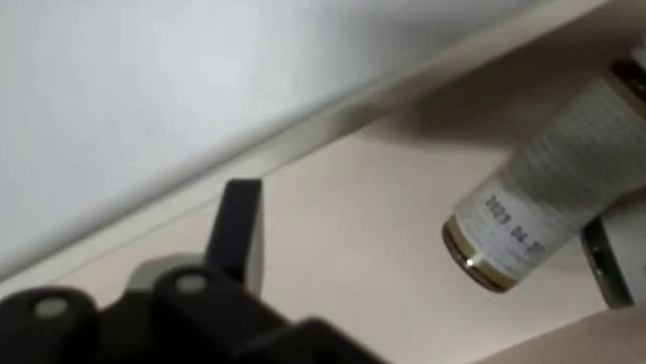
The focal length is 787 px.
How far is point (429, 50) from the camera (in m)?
0.207
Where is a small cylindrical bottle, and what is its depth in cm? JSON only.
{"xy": [574, 178], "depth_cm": 18.8}
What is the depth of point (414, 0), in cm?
20.4
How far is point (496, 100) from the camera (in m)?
0.205
